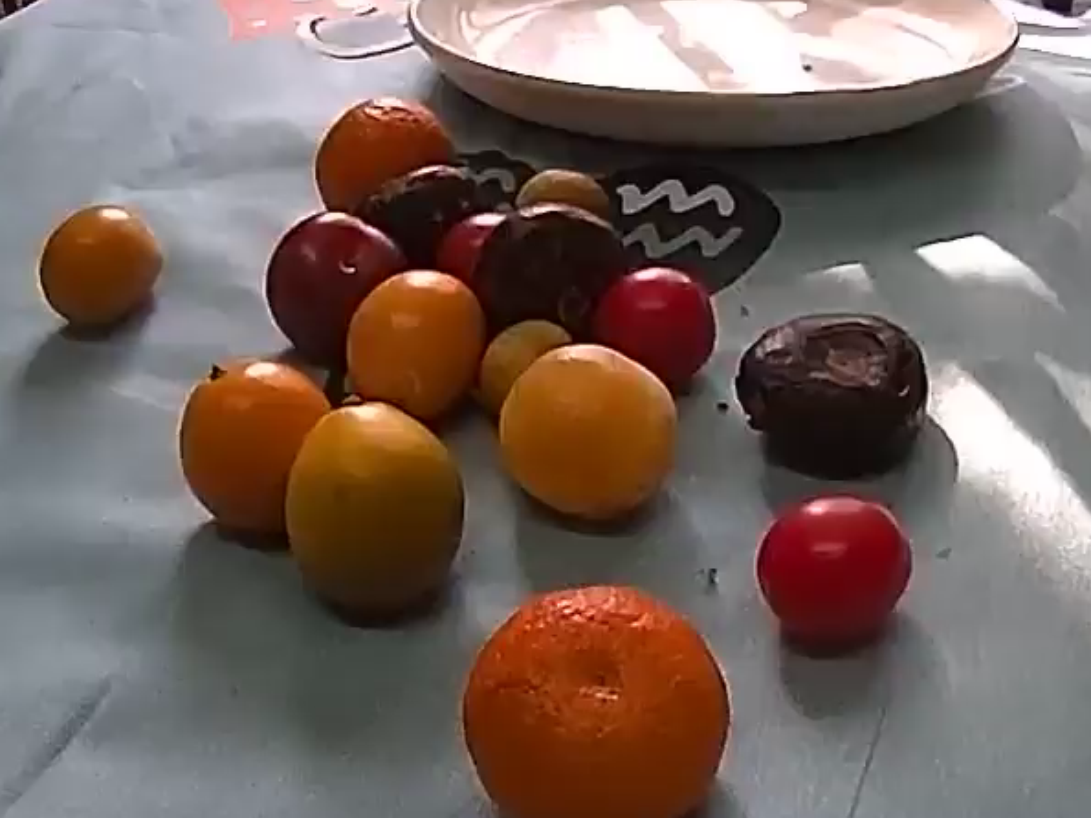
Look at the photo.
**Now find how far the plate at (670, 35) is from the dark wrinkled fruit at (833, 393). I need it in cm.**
29.3 cm.

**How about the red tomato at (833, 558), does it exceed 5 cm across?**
No.

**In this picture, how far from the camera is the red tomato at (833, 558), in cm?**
21.5 cm.

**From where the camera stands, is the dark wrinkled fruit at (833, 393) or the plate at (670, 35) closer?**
The dark wrinkled fruit.

